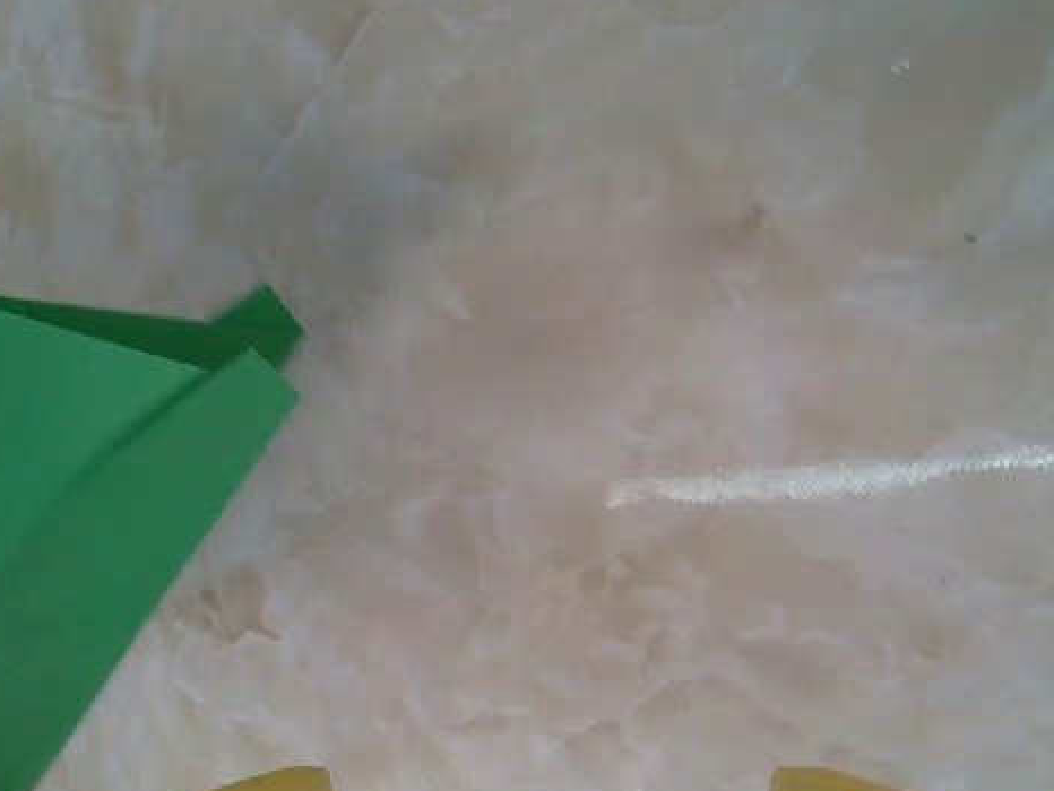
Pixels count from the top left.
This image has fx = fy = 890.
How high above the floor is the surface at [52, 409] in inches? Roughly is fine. It's 4 inches up.
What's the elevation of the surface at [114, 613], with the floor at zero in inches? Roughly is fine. It's 3 inches up.
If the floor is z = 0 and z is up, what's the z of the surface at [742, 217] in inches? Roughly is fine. It's 0 inches up.
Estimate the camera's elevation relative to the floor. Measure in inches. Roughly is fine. It's 7 inches up.
